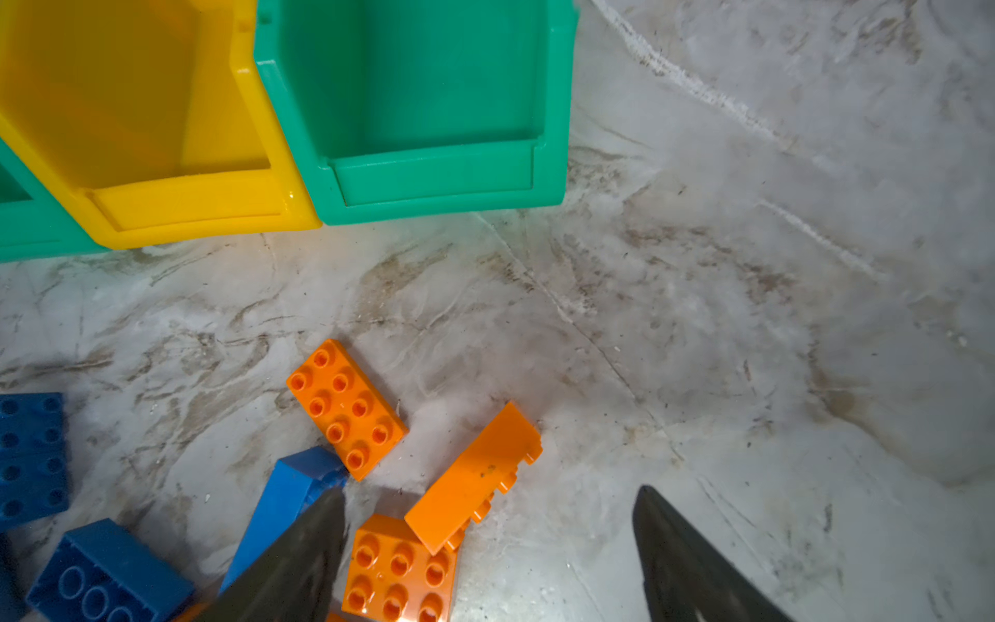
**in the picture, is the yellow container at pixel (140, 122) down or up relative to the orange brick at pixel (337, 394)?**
Up

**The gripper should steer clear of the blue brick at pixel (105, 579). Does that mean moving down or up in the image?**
Up

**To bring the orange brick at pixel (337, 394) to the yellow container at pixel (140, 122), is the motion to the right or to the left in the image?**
Left

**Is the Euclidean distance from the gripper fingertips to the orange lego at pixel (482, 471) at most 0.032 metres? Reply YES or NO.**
NO

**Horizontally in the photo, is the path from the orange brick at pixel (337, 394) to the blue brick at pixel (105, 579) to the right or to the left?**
Left

